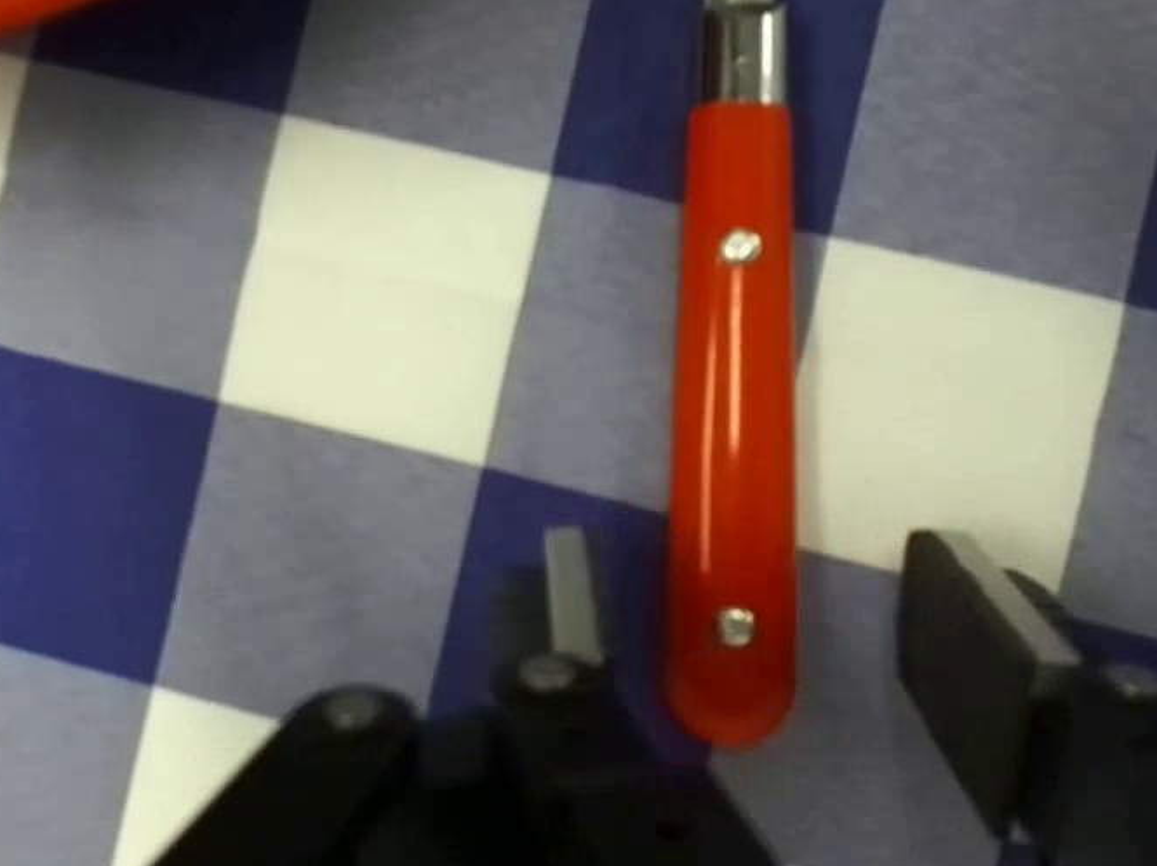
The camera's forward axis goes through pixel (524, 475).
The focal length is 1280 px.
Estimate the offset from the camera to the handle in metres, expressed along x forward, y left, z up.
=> (0.168, -0.028, -0.014)
